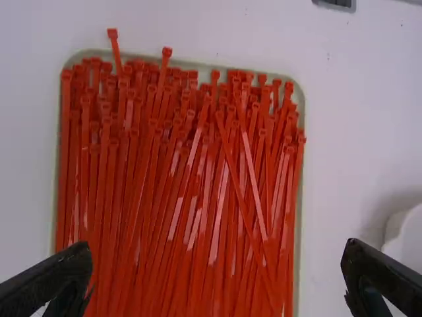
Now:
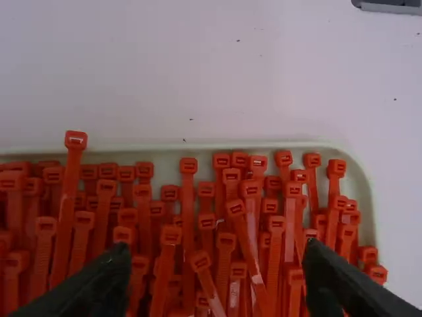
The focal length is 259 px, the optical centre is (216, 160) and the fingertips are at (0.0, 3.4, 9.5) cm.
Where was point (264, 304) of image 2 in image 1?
[246, 141]
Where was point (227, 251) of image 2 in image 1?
[231, 114]
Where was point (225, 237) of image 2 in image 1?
[230, 107]
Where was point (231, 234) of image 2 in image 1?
[234, 106]
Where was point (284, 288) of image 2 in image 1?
[256, 137]
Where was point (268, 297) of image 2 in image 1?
[248, 138]
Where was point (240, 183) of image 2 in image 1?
[240, 83]
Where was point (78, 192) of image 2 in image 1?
[165, 80]
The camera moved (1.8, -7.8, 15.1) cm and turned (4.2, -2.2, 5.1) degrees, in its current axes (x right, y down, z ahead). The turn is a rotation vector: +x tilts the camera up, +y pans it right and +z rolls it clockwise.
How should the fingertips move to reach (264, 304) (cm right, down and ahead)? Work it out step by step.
Same point in image 1: (246, 141)
Lens distortion: small
With the camera's turn undone = (246, 141) rotated by (-4.2, 2.2, -5.1) degrees = (255, 157)
Disparity in y = 157 − 304 = -147 px
Pixels from centre = 157 − 160 = -3 px
Depth = (focal length × move down − pixels from centre × move ahead) ÷ disparity = (259 × (-7.8) − (-3) × 15.1) ÷ (-147) = (-2020.2 − (-45.3)) ÷ (-147) = -1974.9 ÷ (-147) = 13.4 cm
Right of the camera = (x − centre x) × depth ÷ focal length = (264 − 216) × 13.4 ÷ 259 = 2.5 cm
Down from the camera = (y − centre y) × depth ÷ focal length = (304 − 160) × 13.4 ÷ 259 = 7.5 cm
From the fingertips = (right, down, depth) − fingertips = (2.5, 7.5, 13.4) − (0.0, 3.4, 9.5) = (2.5, 4.1, 3.9) cm
Between the fingers? no
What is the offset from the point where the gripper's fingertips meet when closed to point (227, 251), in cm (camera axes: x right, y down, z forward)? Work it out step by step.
Same point in image 1: (231, 114)
Lens distortion: small
With the camera's turn undone = (231, 114) rotated by (-4.2, 2.2, -5.1) degrees = (238, 132)
Disparity in y = 132 − 251 = -119 px
Pixels from centre = 132 − 160 = -28 px
Depth = (focal length × move down − pixels from centre × move ahead) ÷ disparity = (259 × (-7.8) − (-28) × 15.1) ÷ (-119) = (-2020.2 − (-422.8)) ÷ (-119) = -1597.4 ÷ (-119) = 13.4 cm
Right of the camera = (x − centre x) × depth ÷ focal length = (227 − 216) × 13.4 ÷ 259 = 0.6 cm
Down from the camera = (y − centre y) × depth ÷ focal length = (251 − 160) × 13.4 ÷ 259 = 4.7 cm
From the fingertips = (right, down, depth) − fingertips = (0.6, 4.7, 13.4) − (0.0, 3.4, 9.5) = (0.6, 1.3, 3.9) cm
Between the fingers? no
